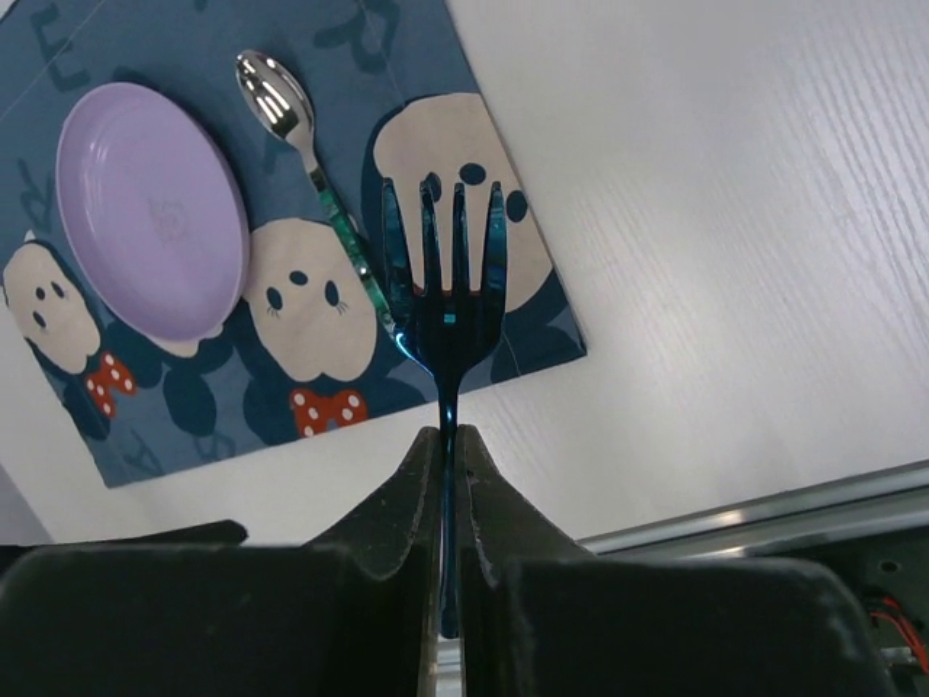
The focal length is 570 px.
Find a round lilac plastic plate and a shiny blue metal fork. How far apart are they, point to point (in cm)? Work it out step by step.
Round lilac plastic plate: at (150, 202), depth: about 46.4 cm
Shiny blue metal fork: at (446, 330), depth: about 12.9 cm
Gap in the image plane: about 28.1 cm
Depth gap = 46.4 - 12.9 = 33.5 cm
Straight-line distance = sqrt(gap in the image plane^2 + depth gap^2) = sqrt(28.1^2 + 33.5^2) = 43.7 cm
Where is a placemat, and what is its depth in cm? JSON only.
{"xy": [156, 407], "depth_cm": 56.0}
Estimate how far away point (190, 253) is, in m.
0.464
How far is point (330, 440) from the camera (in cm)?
47.8
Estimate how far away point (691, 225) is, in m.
0.311
